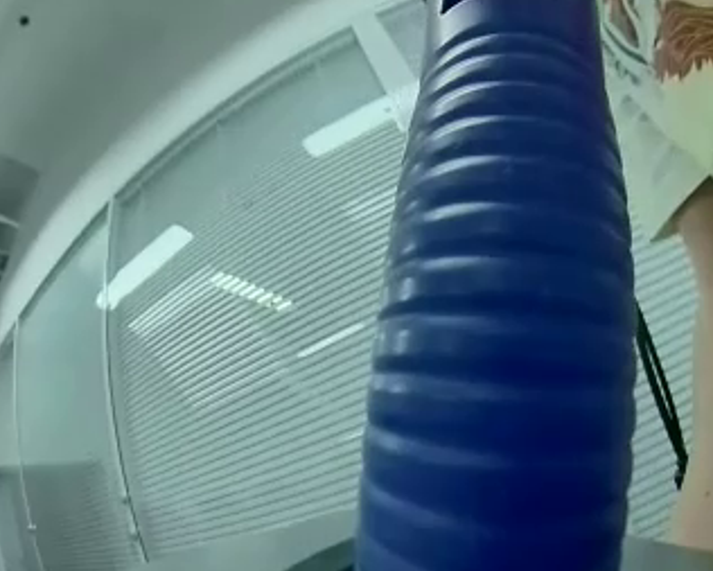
Prompt: More than 90 cm between the camera and the surface at (251, 125)? Answer yes or no.
Response: Yes

Prompt: More than 140 cm between the camera and the surface at (179, 328)? Answer yes or no.
Response: No

Prompt: More than 60 cm between the camera and the surface at (206, 260)? Answer yes or no.
Response: Yes

Prompt: More than 200 cm between the camera and the surface at (328, 384)? Answer yes or no.
Response: No

Prompt: More than 100 cm between the camera and the surface at (330, 506)? Answer yes or no.
Response: No

Prompt: More than 200 cm between the camera and the surface at (204, 145)? Answer yes or no.
Response: No

